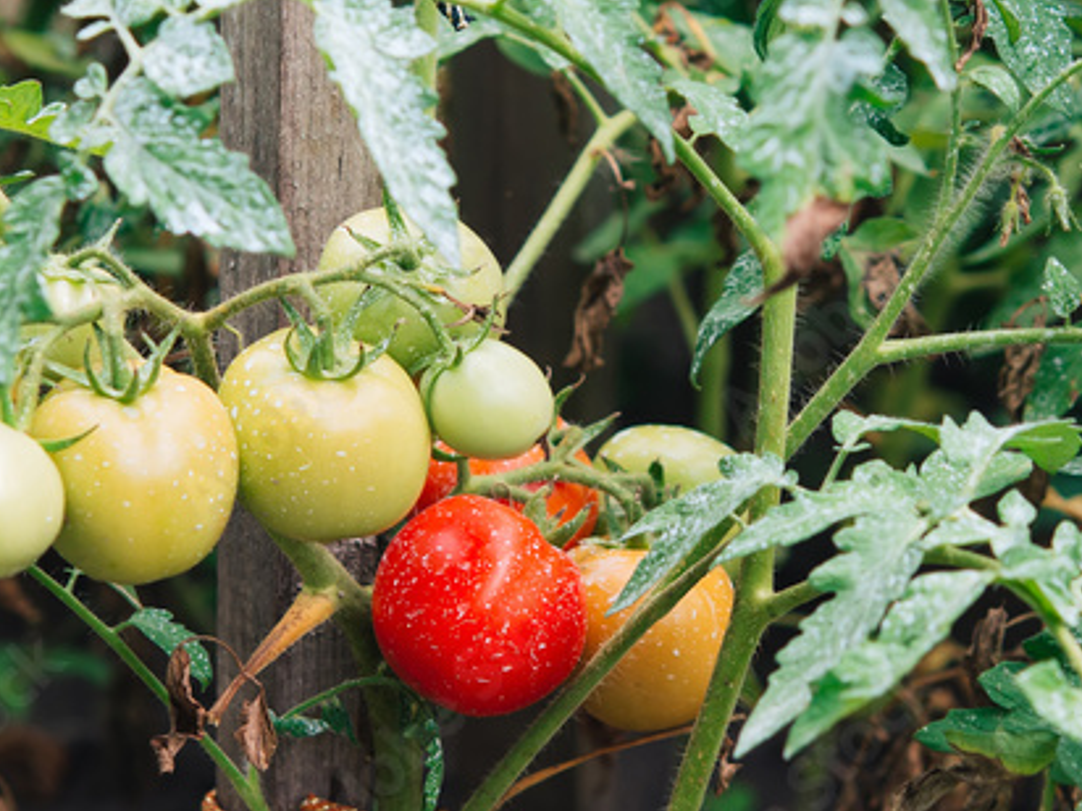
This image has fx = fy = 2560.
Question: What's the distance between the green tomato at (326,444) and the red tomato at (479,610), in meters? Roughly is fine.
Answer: Just about 0.07 m.

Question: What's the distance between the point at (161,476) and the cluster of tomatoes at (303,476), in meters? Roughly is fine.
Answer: Just about 0.04 m.

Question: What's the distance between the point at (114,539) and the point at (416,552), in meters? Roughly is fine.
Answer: Just about 0.09 m.

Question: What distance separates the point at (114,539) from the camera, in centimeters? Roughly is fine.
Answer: Approximately 67 cm.

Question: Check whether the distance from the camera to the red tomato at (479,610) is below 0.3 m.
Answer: no

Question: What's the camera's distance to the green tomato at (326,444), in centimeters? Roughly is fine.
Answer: 68 cm.

